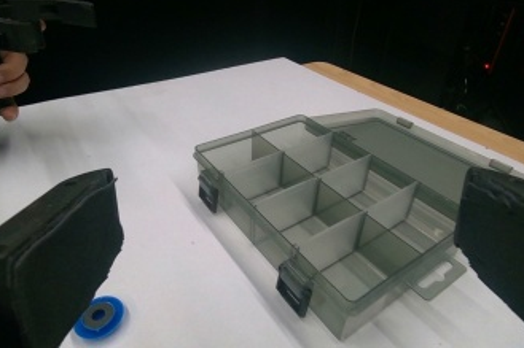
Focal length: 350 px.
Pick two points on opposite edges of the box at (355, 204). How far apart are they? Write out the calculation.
Actual span ≈ 21.4 cm
Endpoints: (249, 130), (457, 277)
Span in pixels = √((457 - 249)² + (277 - 130)²) = 255 px
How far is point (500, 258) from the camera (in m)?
0.07
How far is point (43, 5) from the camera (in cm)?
34.9
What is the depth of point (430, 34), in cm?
147.0
